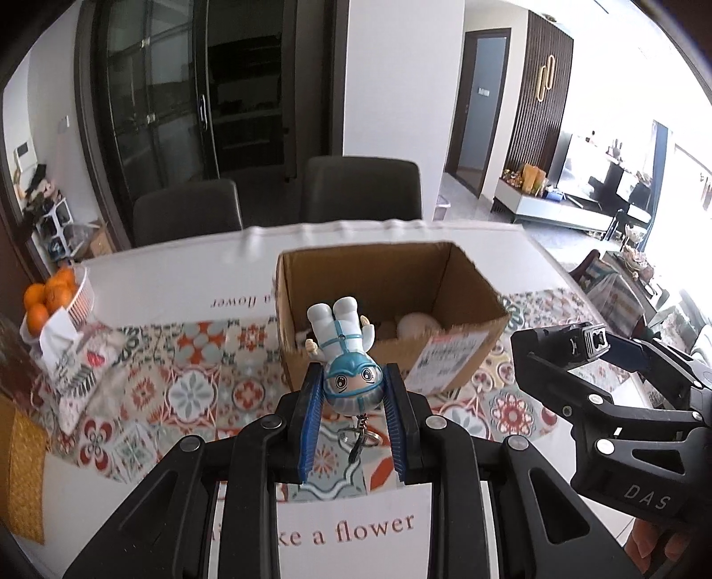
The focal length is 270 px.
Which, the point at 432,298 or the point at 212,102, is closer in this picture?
the point at 432,298

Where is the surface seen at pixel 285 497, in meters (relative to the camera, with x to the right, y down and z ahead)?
(-0.078, 0.226, 0.253)

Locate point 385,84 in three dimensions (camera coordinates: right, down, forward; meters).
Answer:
(0.161, -1.085, 1.038)

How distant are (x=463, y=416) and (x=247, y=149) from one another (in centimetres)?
343.5

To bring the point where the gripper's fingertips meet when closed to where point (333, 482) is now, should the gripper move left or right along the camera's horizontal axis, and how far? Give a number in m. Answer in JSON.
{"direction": "left", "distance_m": 0.023}

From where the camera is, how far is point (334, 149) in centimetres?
126.2

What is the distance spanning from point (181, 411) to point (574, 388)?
42.4 cm

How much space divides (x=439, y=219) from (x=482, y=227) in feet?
4.519

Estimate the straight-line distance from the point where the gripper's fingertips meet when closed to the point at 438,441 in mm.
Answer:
67

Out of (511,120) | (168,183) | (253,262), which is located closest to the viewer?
(253,262)

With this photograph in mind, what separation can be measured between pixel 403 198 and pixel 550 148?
8.709 ft

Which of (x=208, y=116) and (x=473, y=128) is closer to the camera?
(x=208, y=116)

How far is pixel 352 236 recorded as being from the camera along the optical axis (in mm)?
628

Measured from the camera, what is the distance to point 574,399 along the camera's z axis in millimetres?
77

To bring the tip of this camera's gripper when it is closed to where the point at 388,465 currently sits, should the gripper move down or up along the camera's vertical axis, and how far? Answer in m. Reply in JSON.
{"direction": "down", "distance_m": 0.162}

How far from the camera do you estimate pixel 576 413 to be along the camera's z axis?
7.4 centimetres

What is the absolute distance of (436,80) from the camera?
102.8cm

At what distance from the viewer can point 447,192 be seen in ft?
9.264

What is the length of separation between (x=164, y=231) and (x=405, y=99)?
1260mm

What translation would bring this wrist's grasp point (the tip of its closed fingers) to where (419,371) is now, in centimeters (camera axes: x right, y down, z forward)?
(7.2, 3.8, 15.2)

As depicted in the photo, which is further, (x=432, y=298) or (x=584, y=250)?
(x=584, y=250)

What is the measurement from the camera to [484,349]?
11.19 inches

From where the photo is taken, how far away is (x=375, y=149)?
4.269ft

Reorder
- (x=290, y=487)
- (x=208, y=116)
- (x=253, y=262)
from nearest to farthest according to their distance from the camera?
(x=290, y=487) < (x=253, y=262) < (x=208, y=116)

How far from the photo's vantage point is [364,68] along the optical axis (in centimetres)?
96.0

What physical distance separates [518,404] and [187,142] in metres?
1.793

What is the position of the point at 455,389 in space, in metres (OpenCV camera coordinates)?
(0.149, 0.125, 0.364)
